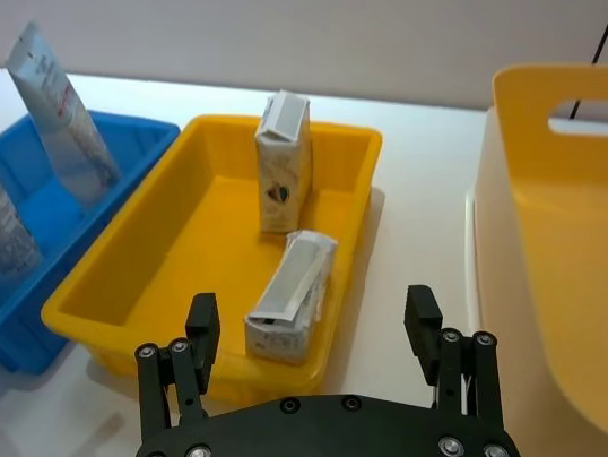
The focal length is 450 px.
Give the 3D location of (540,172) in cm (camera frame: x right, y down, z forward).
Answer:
(21.5, -5.1, 40.7)

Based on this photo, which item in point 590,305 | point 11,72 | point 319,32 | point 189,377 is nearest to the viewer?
point 189,377

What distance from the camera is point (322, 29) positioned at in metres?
0.517

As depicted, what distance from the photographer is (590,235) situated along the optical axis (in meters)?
0.378

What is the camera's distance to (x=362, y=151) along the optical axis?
0.401m

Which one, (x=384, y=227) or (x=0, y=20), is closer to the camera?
(x=384, y=227)

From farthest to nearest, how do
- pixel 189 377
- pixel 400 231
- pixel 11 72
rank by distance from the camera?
pixel 400 231, pixel 11 72, pixel 189 377

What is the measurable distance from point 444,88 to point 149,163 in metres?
0.354

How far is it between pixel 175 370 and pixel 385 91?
48.3 cm

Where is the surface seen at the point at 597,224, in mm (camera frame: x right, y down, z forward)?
(254, -3, 387)

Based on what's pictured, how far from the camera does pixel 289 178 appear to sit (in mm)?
359

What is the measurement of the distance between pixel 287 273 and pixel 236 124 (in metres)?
0.235

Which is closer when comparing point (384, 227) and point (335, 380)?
point (335, 380)

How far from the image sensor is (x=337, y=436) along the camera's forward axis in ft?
0.352

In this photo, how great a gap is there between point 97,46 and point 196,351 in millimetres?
590

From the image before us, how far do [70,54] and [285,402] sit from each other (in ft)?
2.188

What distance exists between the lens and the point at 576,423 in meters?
0.169

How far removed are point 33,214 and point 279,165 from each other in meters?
0.260

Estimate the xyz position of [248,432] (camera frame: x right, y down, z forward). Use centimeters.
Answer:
(-1.4, 5.1, 11.0)

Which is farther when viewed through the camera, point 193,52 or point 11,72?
point 193,52

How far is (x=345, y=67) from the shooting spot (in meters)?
0.543

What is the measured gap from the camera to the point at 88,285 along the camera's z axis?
0.298 m

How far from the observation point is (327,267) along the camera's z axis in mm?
241
